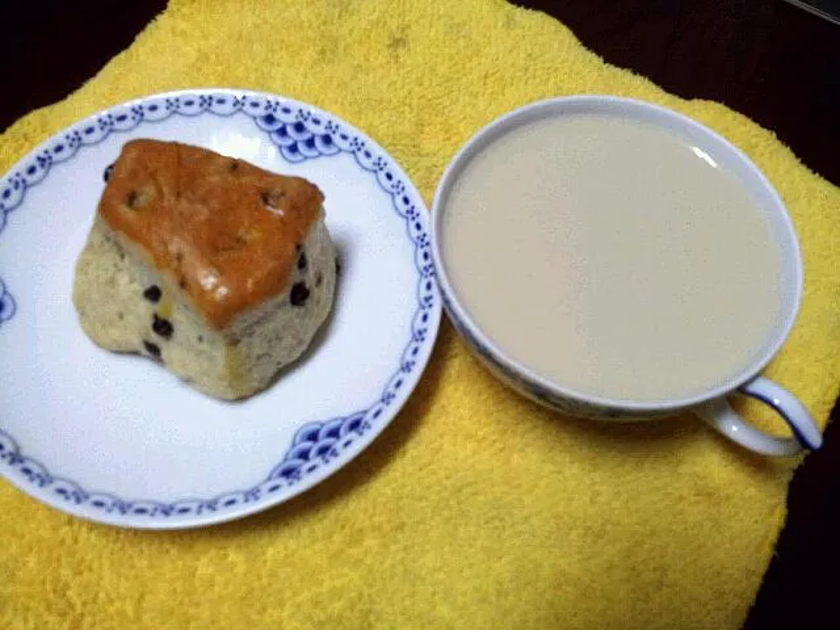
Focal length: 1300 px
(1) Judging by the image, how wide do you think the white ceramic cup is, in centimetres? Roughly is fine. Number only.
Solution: 8
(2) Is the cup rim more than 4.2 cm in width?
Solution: yes
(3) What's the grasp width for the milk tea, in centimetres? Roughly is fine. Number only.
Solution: 9
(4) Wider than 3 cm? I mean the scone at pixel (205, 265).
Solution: yes
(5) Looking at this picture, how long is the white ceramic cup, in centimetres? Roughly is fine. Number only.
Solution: 12
